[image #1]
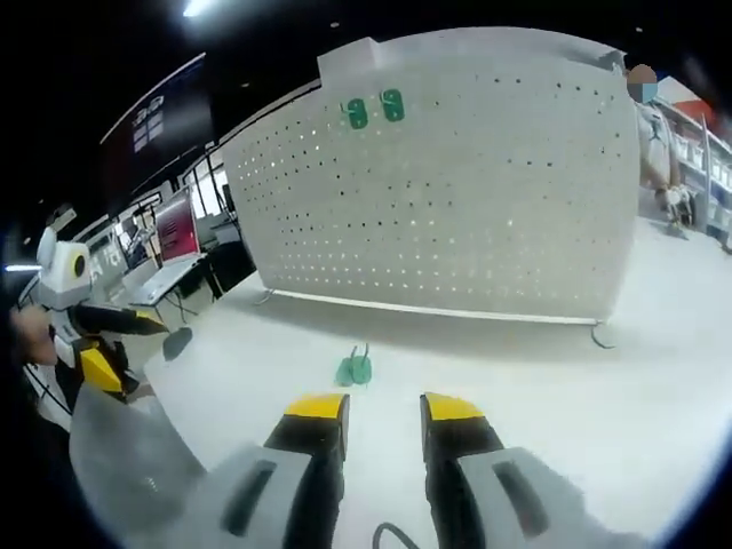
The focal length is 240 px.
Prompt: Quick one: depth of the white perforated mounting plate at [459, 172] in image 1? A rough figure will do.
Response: The depth is 26 cm.

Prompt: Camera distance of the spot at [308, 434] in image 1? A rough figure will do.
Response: Somewhere near 7 cm.

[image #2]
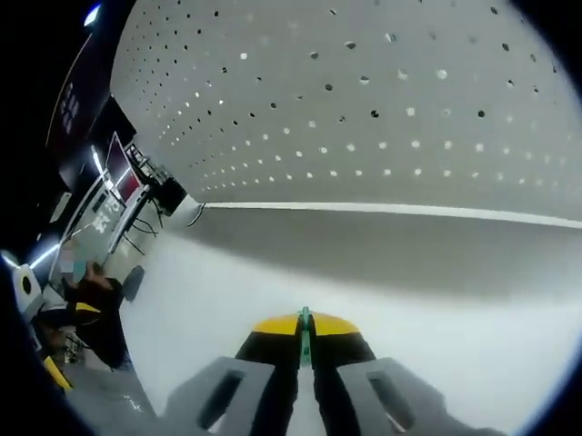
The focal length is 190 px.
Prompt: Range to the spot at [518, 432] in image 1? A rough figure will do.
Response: About 18 cm from the camera.

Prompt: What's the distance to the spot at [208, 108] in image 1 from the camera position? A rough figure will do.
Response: Looks like 41 cm.

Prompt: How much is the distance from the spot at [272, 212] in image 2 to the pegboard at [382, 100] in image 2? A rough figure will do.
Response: Close to 20 cm.

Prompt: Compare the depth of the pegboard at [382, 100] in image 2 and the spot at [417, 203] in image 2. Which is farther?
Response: Looks like the spot at [417, 203] in image 2.

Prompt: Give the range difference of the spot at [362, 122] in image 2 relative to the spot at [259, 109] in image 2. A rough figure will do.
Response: Looks like -2 cm.

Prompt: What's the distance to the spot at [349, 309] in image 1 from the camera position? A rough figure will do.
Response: Estimated at 44 cm.

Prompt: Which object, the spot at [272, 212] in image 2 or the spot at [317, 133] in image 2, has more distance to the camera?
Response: The spot at [272, 212] in image 2 is more distant.

